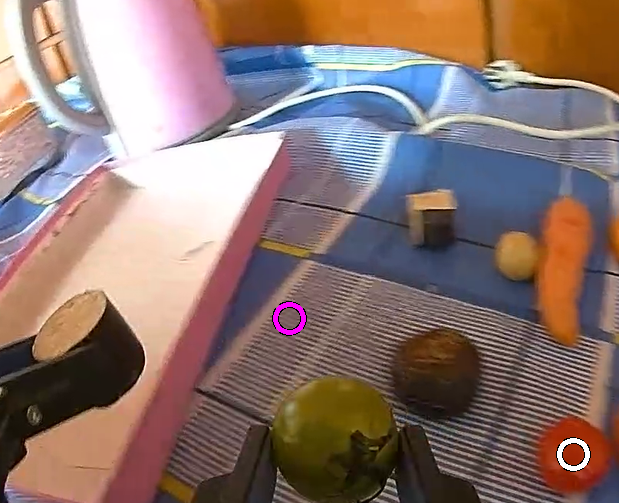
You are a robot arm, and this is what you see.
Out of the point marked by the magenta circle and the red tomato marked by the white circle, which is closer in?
The red tomato marked by the white circle.
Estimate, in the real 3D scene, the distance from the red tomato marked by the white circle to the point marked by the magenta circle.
156 millimeters.
